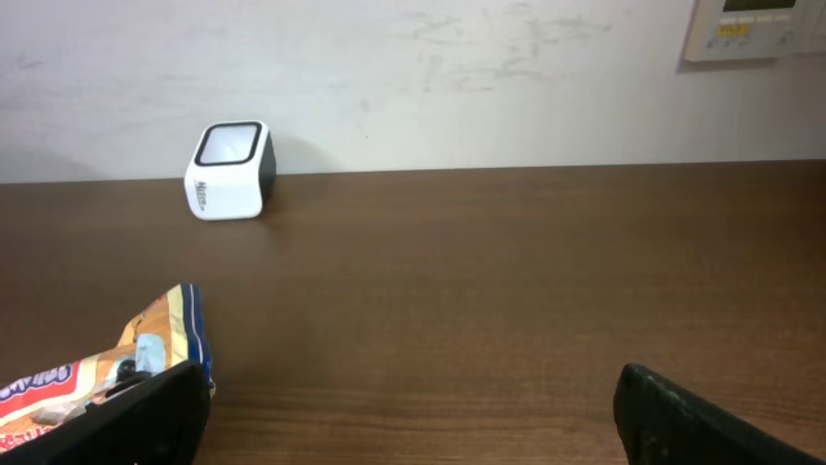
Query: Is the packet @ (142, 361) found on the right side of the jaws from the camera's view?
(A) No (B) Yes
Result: A
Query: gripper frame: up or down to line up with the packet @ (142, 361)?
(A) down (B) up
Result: A
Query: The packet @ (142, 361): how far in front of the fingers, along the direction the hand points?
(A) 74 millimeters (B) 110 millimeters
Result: B
